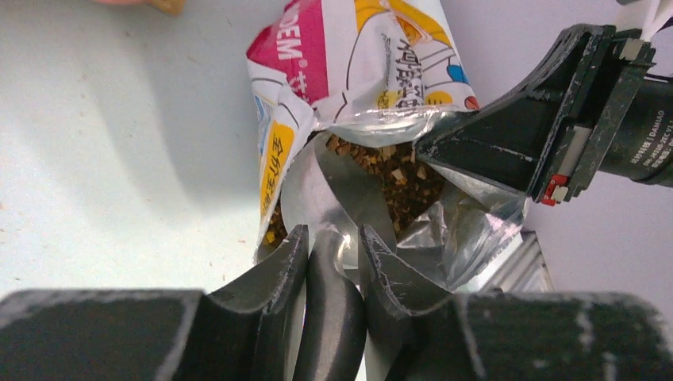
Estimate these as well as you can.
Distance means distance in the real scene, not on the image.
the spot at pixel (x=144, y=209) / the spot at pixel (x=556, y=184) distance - 30.4 cm
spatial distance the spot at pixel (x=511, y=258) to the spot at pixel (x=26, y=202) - 70.6 cm
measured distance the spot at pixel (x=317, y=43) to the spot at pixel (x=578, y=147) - 21.7 cm
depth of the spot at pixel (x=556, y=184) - 20.3 cm
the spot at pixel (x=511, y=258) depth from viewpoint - 65.8 cm
